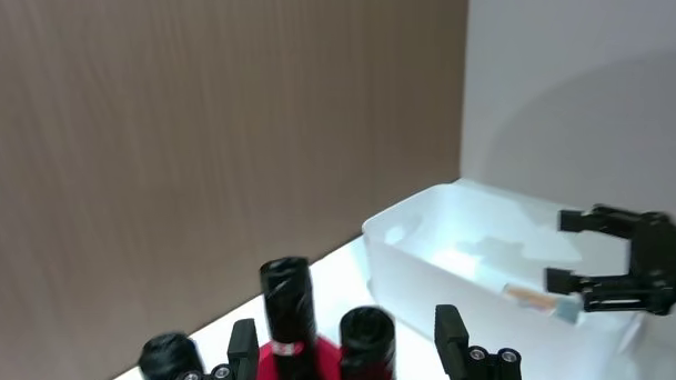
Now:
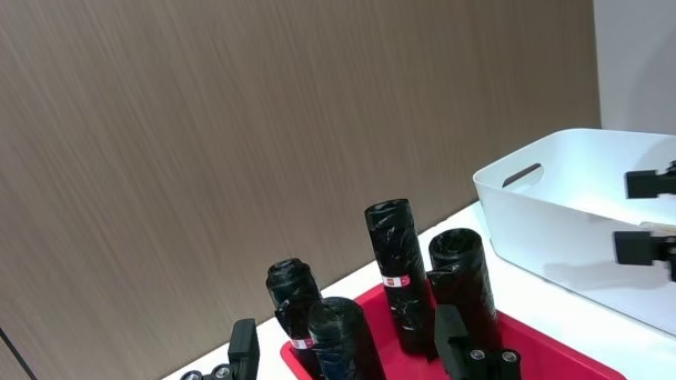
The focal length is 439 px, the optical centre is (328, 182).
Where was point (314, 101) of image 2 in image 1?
[203, 128]
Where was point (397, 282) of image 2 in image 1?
[290, 349]
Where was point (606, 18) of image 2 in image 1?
[475, 82]
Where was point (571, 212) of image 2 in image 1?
[457, 279]
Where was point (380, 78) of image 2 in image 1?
[275, 110]
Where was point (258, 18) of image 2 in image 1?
[148, 24]
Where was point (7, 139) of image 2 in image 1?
out of view
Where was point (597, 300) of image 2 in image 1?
hidden
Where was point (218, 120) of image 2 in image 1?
[81, 140]
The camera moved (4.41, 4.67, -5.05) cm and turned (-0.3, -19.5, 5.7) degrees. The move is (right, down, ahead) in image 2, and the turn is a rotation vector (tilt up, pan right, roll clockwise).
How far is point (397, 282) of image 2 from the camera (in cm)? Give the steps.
Match in image 1: (290, 349)
Lens distortion: small
Corrected for the turn = (290, 349) rotated by (0.3, 19.5, -5.7) degrees = (459, 348)
Shift in y = 348 - 282 = 66 px
Pixels from centre = 348 - 182 = 166 px
Depth = (focal length * move down - pixels from centre * move ahead) / shift = (439 * 4.67 - 166 * (-5.05)) / 66 = (2050.13 - (-838.3)) / 66 = 2888.43 / 66 = 43.8 cm
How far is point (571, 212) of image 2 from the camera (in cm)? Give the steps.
Match in image 1: (457, 279)
Lens distortion: small
Corrected for the turn = (457, 279) rotated by (0.3, 19.5, -5.7) degrees = (657, 270)
Shift in x = 657 - 571 = 86 px
Pixels from centre = 657 - 328 = 329 px
Depth = (focal length * move right - pixels from centre * move ahead) / shift = (439 * 4.41 - 329 * (-5.05)) / 86 = (1935.99 - (-1661.45)) / 86 = 3597.44 / 86 = 41.8 cm
